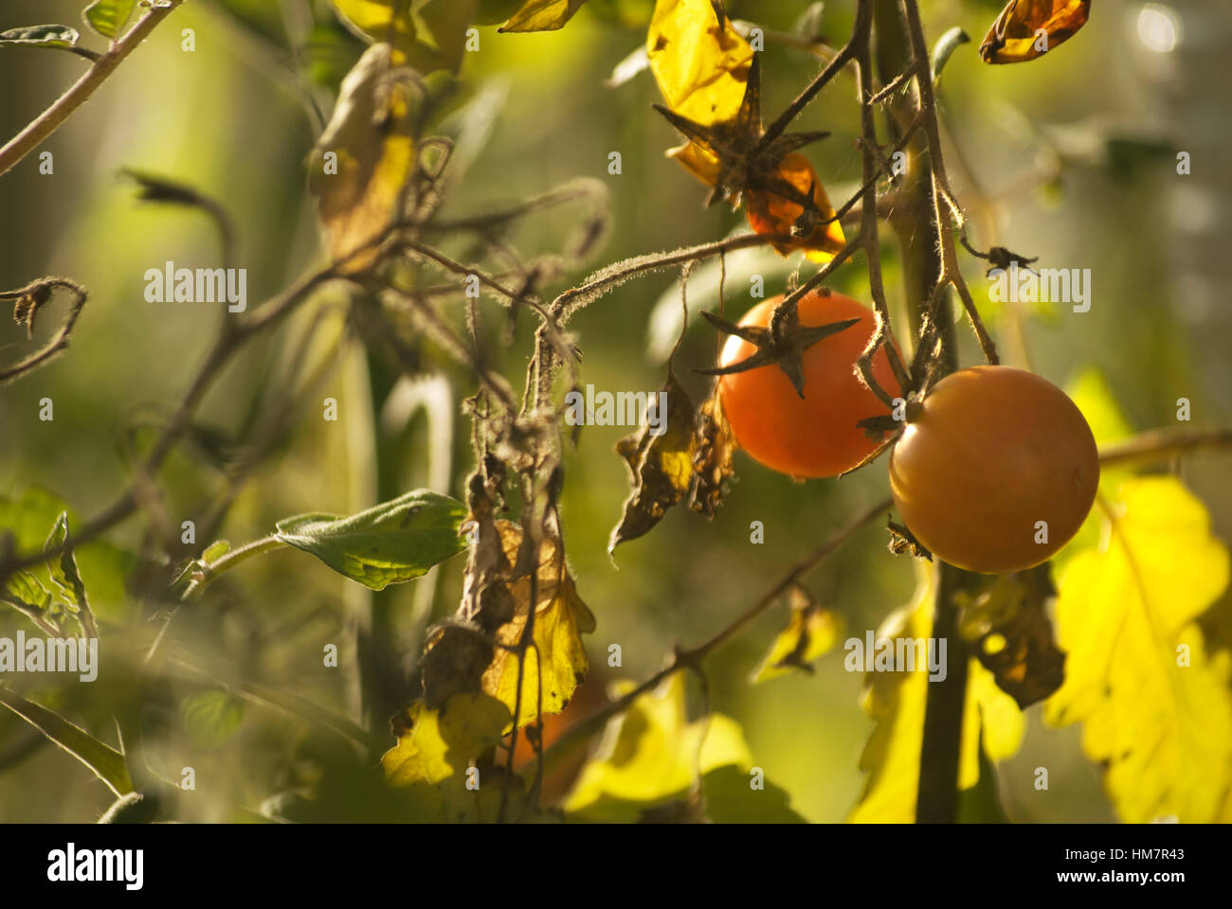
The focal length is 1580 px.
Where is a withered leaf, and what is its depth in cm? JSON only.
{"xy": [365, 160], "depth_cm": 28.7}
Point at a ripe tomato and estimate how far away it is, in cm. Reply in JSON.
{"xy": [996, 470], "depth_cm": 22.7}
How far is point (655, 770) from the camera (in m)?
0.35
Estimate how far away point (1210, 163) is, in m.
0.38
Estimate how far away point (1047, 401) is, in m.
0.23
